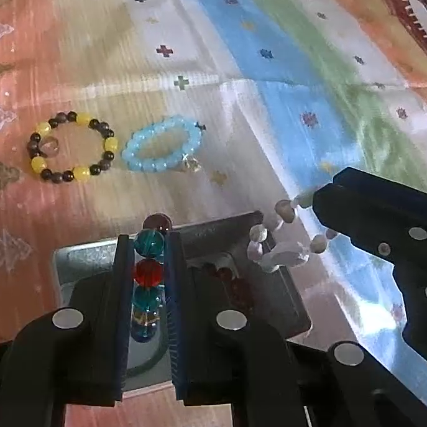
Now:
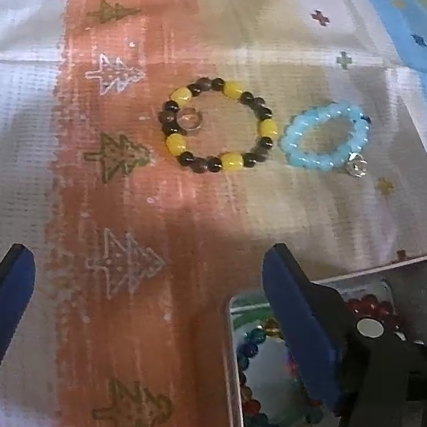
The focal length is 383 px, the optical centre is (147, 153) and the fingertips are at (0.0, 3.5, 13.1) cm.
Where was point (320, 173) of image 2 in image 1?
[157, 173]
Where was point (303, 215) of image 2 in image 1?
[142, 207]
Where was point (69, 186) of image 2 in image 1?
out of view
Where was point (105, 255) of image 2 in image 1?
out of view
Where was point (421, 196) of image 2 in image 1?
[256, 183]
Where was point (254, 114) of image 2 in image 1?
[100, 135]
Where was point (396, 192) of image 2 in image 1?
[230, 182]
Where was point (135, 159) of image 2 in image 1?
[8, 177]
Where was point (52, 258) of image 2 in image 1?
out of view
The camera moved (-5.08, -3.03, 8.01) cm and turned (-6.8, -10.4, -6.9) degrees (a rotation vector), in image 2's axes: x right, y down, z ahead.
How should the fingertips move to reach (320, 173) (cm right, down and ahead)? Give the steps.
In image 1: (157, 173)
Lens distortion: too large to triangulate
Estimated depth ≈ 24.2 cm
Right of the camera ≈ 11.8 cm
Down from the camera ≈ 1.4 cm
From the fingertips = (right, down, depth) - fingertips = (11.8, 1.4, 24.2) - (0.0, 3.5, 13.1) = (11.8, -2.1, 11.1) cm
If I closed now, would that point be between the fingertips? no
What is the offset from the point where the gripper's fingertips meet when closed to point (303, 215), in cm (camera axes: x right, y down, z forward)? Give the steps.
In image 1: (142, 207)
Lens distortion: too large to triangulate
Estimated depth ≈ 22.7 cm
Right of the camera ≈ 9.9 cm
Down from the camera ≈ 4.0 cm
From the fingertips = (right, down, depth) - fingertips = (9.9, 4.0, 22.7) - (0.0, 3.5, 13.1) = (9.9, 0.5, 9.6) cm
If I closed now, would that point be between the fingertips? no
